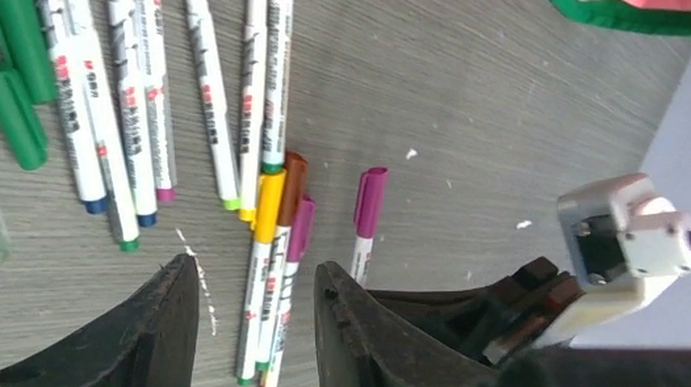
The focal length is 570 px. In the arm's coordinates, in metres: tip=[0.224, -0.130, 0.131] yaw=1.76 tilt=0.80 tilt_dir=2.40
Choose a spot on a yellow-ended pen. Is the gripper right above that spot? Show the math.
Yellow-ended pen: pixel (272, 181)
Where the gripper would land: (82, 153)
Offset right in the image ≈ 0.098 m
Offset up in the image ≈ -0.039 m
Image right, in the arm's axes = (cos(yaw), sin(yaw)) = (cos(1.76), sin(1.76)) = (-0.188, 0.982)
Image up, in the arm's axes = (-sin(yaw), cos(yaw)) = (-0.982, -0.188)
Move = offset right · image right + offset up · image up = 0.098 · (-0.188, 0.982) + (-0.039) · (-0.982, -0.188) = (0.020, 0.104) m
New position = tip + move = (0.224, -0.130) + (0.020, 0.104) = (0.244, -0.026) m
Length of the move = √(0.020² + 0.104²) = 0.106 m
Lined up (within 0.02 m)? 0.106 ≥ 0.02, so no
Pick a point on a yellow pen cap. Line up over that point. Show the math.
Yellow pen cap: pixel (264, 224)
Where the gripper would land: (82, 153)
Offset right in the image ≈ 0.095 m
Offset up in the image ≈ -0.064 m
Image right, in the arm's axes = (cos(yaw), sin(yaw)) = (cos(1.76), sin(1.76)) = (-0.188, 0.982)
Image up, in the arm's axes = (-sin(yaw), cos(yaw)) = (-0.982, -0.188)
Move = offset right · image right + offset up · image up = 0.095 · (-0.188, 0.982) + (-0.064) · (-0.982, -0.188) = (0.045, 0.105) m
New position = tip + move = (0.224, -0.130) + (0.045, 0.105) = (0.269, -0.025) m
Length of the move = √(0.045² + 0.105²) = 0.114 m
Lined up before moving (within 0.02 m)? 0.114 ≥ 0.02, so no
